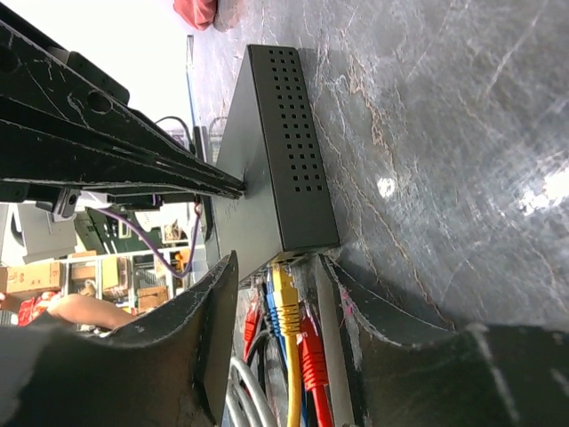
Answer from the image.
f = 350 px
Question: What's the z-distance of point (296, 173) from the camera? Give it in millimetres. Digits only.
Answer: 148

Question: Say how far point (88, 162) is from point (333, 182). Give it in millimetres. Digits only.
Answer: 100

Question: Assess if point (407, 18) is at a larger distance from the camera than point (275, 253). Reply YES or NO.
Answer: NO

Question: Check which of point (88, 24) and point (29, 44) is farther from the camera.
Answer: point (88, 24)

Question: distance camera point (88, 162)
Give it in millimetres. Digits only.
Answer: 140

